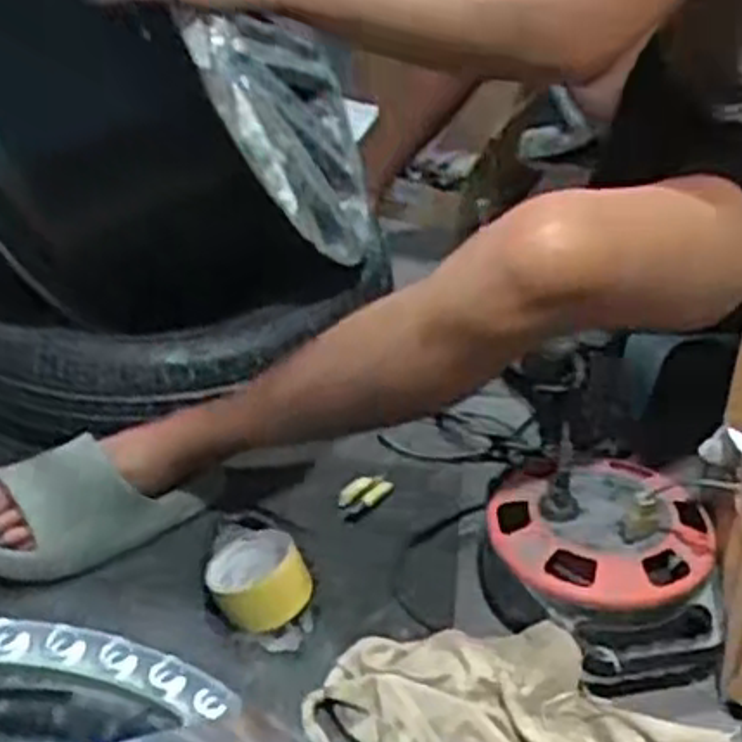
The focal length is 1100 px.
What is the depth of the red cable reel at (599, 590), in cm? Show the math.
Opposite edges: (478, 576), (718, 576)
Real span ≈ 21.6 cm
Span in the image = 718 - 478 = 240 px
Depth = focal length * real span / span in the image = 1100 * 21.6 / 240 = 99.0 cm
